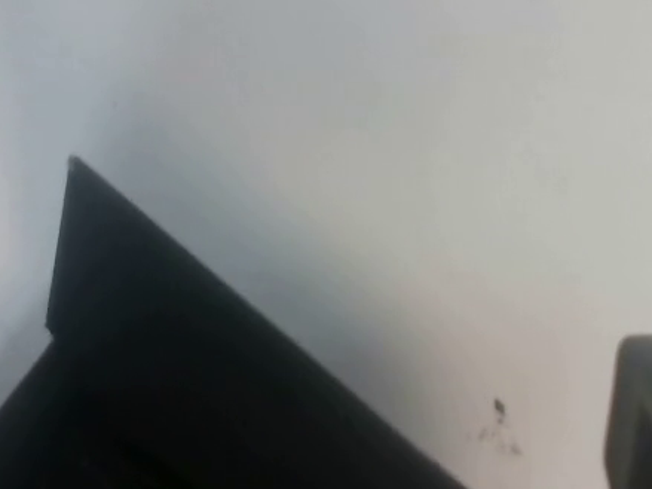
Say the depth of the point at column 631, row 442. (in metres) About 0.110 metres from the camera.
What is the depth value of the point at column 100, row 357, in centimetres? I'd say 26.2 centimetres.
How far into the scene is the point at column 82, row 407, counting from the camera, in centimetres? Somewhere near 27.0 centimetres.
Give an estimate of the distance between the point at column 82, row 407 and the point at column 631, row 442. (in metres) 0.195 metres or so.
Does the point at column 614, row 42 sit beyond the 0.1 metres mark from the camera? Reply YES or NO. YES
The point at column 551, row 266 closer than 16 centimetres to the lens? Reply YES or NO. NO
